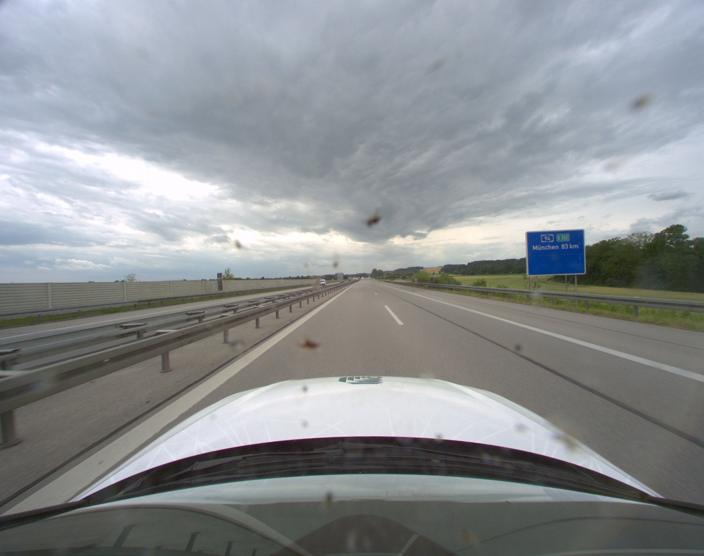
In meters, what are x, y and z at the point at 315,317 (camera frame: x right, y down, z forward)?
(-1.66, 1.60, 10.45)

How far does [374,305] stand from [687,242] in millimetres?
114247

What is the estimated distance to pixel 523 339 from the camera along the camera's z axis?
6213 millimetres

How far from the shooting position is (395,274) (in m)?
27.5

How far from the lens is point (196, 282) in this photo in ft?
99.8

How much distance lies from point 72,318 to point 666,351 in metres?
25.8

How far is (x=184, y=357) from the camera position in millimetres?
5310

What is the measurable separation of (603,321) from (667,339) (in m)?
2.60

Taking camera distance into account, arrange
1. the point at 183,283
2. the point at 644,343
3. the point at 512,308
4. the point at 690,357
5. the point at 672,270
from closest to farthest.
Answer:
the point at 690,357
the point at 644,343
the point at 512,308
the point at 183,283
the point at 672,270

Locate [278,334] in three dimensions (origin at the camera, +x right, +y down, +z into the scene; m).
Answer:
(-2.16, 1.58, 7.26)

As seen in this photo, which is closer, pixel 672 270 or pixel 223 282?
pixel 223 282

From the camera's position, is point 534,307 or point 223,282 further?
point 223,282

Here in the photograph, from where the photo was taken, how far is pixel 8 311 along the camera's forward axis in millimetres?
14517

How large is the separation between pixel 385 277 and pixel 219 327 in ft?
74.6

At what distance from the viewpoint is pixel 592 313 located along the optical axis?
10.1 meters

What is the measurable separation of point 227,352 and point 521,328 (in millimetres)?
7610

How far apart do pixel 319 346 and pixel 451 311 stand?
24.6 ft

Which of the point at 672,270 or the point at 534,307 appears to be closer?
the point at 534,307

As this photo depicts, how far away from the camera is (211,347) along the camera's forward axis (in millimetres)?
6090

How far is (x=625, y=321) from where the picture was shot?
27.5 ft

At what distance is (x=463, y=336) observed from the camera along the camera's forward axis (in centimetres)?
669

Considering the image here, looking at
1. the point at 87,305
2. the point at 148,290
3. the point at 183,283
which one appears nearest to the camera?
the point at 87,305

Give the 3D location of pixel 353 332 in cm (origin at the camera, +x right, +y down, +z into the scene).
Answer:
(-10, 156, 738)
